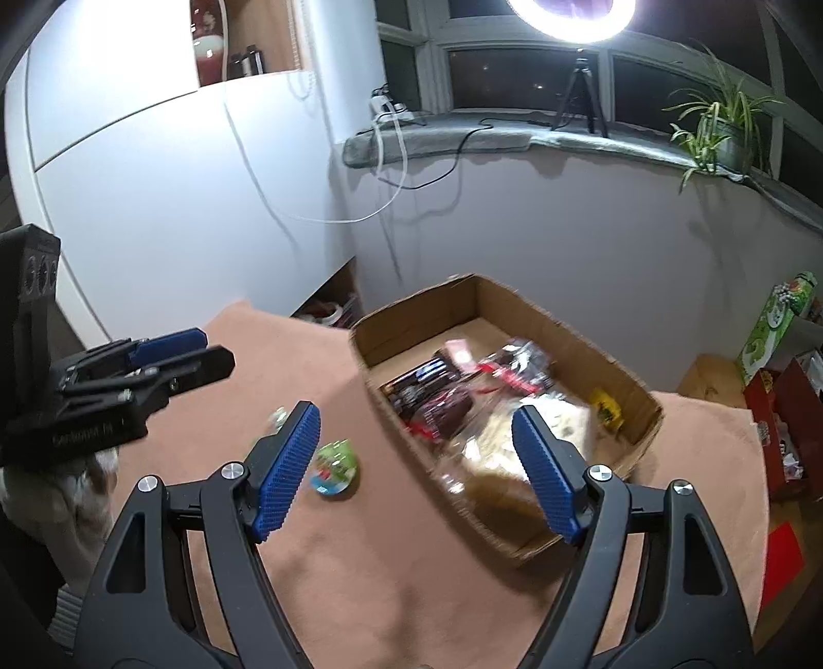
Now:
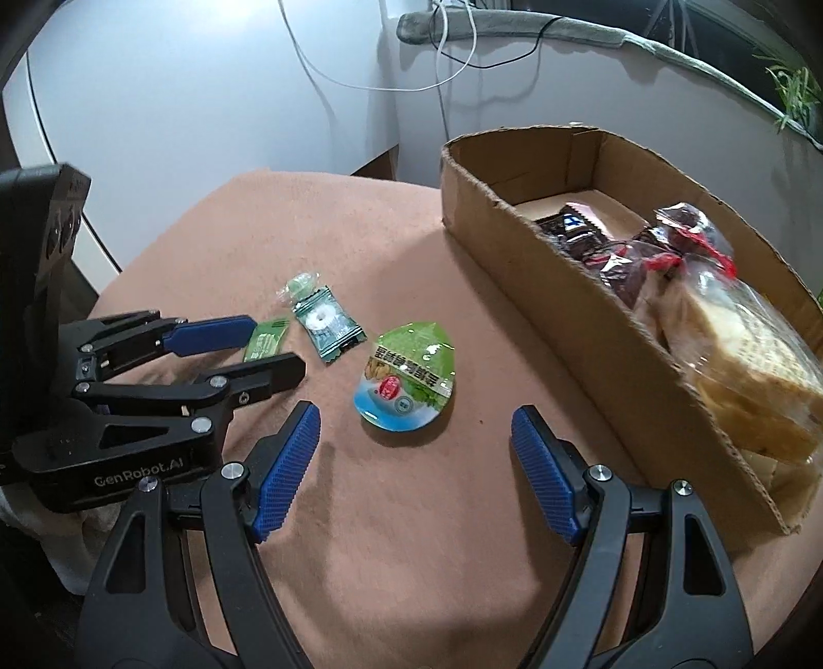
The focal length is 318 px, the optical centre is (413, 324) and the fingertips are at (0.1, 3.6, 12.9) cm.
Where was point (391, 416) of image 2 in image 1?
[326, 487]
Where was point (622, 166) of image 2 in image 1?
[493, 301]
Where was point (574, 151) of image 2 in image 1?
[454, 298]
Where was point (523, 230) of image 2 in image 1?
[376, 400]
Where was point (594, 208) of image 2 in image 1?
[469, 339]
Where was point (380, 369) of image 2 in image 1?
[321, 465]
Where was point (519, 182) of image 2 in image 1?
[410, 333]
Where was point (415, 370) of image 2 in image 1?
[336, 465]
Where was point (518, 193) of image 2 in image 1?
[411, 339]
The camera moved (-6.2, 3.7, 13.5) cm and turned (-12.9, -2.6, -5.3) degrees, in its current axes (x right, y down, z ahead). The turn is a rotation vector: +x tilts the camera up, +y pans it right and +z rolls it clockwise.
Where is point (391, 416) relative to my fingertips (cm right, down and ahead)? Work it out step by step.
Match in image 1: (326, 487)
Lens distortion: too large to triangulate
Depth ≈ 12.2 cm
Right of the camera = (x - centre x) * depth / focal length = (391 - 413) * 12.2 / 318 = -0.8 cm
Down from the camera = (y - centre y) * depth / focal length = (416 - 324) * 12.2 / 318 = 3.5 cm
Offset = (right, down, depth) - fingertips = (-0.8, 3.5, 12.2) - (0.1, 3.6, 12.9) = (-0.9, -0.1, -0.7) cm
Would the fingertips close on that exact spot? yes
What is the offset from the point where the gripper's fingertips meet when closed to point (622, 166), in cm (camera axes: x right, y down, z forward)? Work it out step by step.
Match in image 1: (493, 301)
Lens distortion: too large to triangulate
Depth ≈ 19.6 cm
Right of the camera ≈ 17.2 cm
Down from the camera ≈ -13.0 cm
Offset = (right, down, depth) - fingertips = (17.2, -13.0, 19.6) - (0.1, 3.6, 12.9) = (17.1, -16.6, 6.7) cm
Would the fingertips close on that exact spot? no
